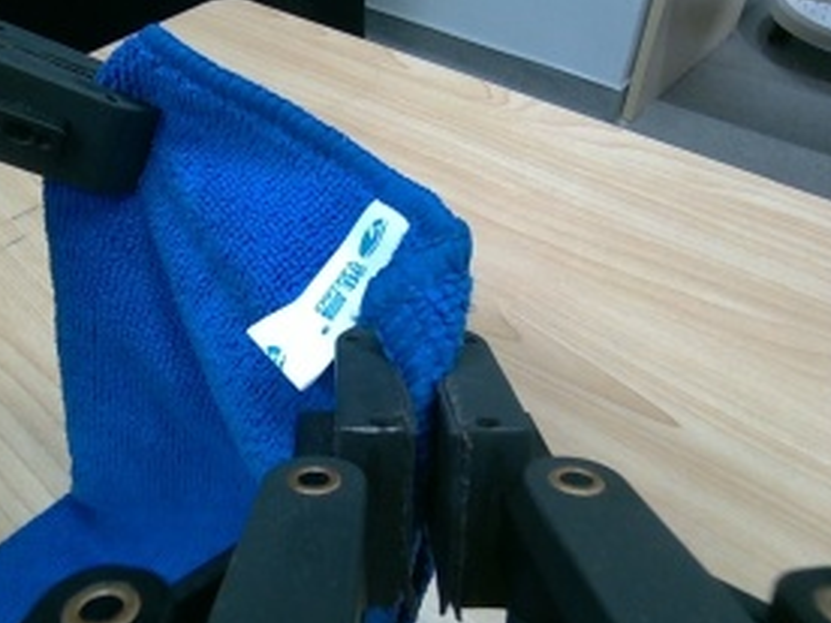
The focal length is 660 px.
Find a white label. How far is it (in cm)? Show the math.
Position in the image: (329, 296)
Edge pixels: (275, 361), (407, 225)
Size in the image = sqrt((407 - 275)^2 + (361 - 225)^2) = 190 px
Actual size: about 2.9 cm
Distance from the camera = focal length * actual size / size in the image = 660 * 2.9 / 190 = 10.1 cm
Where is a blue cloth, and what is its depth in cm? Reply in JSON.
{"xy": [194, 320], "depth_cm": 12.9}
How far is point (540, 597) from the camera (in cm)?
6.6
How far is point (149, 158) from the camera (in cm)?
14.9
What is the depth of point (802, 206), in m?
0.344
